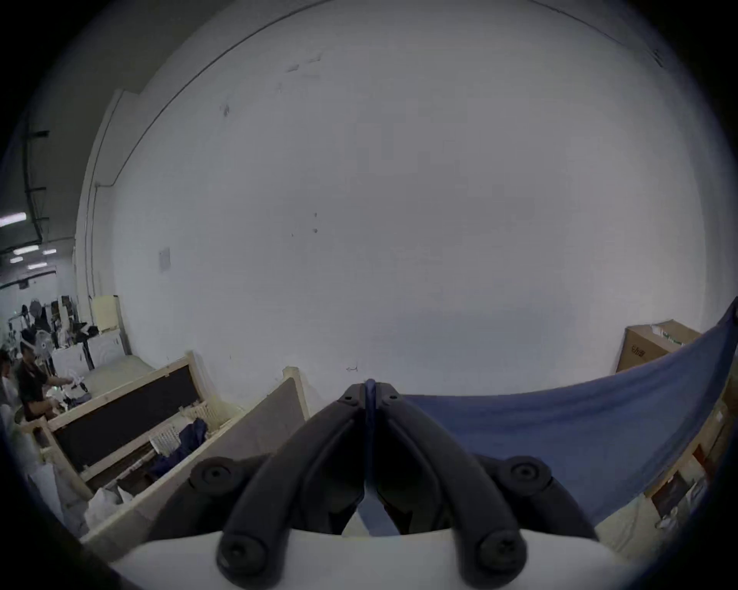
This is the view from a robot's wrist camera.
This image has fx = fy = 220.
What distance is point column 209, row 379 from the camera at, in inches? 44.3 inches.
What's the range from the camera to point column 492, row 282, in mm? 643 millimetres.
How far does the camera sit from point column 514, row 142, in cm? 51.5 centimetres.
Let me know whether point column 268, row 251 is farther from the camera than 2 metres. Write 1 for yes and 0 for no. 0
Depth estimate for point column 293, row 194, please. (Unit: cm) 75.7 centimetres.
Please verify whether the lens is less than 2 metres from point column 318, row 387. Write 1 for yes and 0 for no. 1
